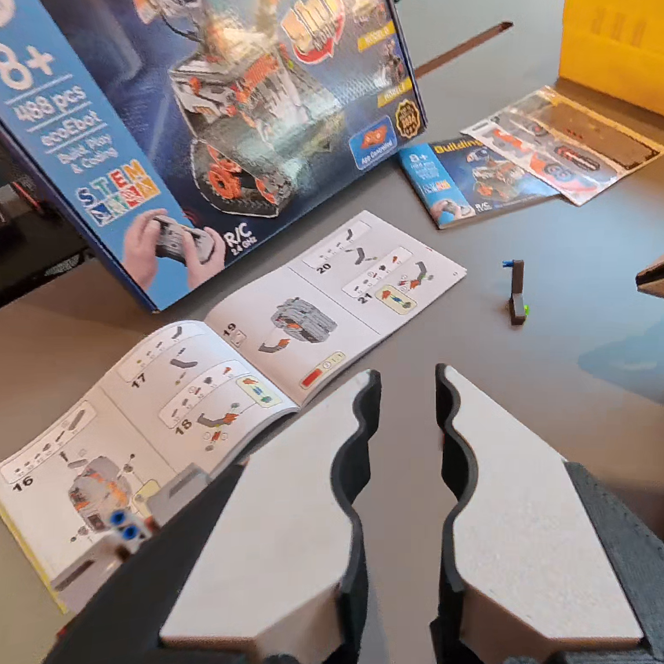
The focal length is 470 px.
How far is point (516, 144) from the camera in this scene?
0.498m

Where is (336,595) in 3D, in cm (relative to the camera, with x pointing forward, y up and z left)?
(6.4, -4.0, -0.1)

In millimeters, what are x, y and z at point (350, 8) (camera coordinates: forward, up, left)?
(436, 252, -23)

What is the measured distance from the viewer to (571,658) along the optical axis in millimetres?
50

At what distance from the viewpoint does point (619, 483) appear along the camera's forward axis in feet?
0.837

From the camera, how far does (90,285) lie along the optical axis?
467 millimetres

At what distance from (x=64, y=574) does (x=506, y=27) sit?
771mm

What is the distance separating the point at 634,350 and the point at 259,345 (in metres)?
0.282

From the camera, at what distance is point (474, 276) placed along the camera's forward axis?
39.2 centimetres

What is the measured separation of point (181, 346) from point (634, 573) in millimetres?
348

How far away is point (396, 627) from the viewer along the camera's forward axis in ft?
0.758

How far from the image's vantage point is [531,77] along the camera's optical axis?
58.1 cm

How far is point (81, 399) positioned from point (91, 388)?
19 millimetres

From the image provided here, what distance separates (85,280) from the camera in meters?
0.472

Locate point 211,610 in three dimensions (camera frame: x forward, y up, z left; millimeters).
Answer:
(65, -41, 17)

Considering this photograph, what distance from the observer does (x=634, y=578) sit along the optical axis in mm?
59
